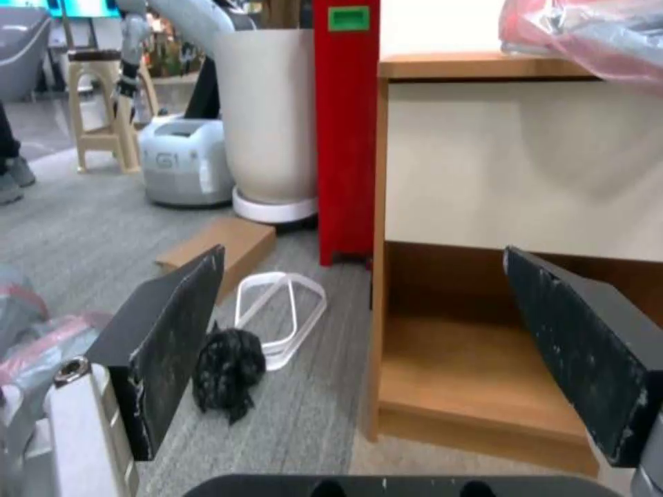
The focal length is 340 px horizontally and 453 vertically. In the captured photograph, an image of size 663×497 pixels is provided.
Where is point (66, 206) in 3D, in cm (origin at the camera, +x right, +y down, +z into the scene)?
(-113.6, -13.4, 143.3)

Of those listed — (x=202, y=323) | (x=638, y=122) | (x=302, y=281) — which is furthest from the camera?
(x=302, y=281)

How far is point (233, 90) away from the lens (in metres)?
0.970

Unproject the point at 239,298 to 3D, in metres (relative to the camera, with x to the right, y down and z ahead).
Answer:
(-0.233, 0.095, 0.844)

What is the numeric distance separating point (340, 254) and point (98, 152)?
1.918 meters

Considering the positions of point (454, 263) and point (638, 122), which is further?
point (454, 263)

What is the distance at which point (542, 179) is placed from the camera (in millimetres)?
365

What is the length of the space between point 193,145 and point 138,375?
130.8 centimetres

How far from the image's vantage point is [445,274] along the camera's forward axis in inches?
29.59

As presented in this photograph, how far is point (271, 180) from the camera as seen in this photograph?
103.7cm

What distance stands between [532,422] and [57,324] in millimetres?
951

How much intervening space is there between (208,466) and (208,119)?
1.169 meters

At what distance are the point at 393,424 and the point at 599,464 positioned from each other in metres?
0.283

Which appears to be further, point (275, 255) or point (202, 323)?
point (275, 255)

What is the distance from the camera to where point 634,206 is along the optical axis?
0.354 meters

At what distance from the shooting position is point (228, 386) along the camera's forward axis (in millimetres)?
587

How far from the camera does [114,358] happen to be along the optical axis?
0.245 feet

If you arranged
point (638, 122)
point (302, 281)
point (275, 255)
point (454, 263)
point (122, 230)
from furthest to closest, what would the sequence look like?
point (122, 230)
point (275, 255)
point (302, 281)
point (454, 263)
point (638, 122)

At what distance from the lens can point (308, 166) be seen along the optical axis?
1044 mm

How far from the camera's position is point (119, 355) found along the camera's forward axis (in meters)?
0.075

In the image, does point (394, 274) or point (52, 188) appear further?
point (52, 188)

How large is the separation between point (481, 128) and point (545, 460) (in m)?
0.383

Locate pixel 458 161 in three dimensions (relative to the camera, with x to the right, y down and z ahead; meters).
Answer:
(0.142, -0.073, 0.381)
